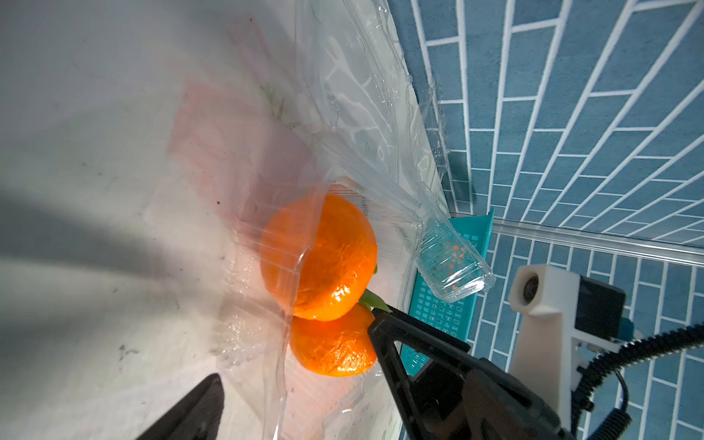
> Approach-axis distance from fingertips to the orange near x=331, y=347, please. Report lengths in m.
roughly 0.034 m
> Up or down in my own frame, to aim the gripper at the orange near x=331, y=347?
down
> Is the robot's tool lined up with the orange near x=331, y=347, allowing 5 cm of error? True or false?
true
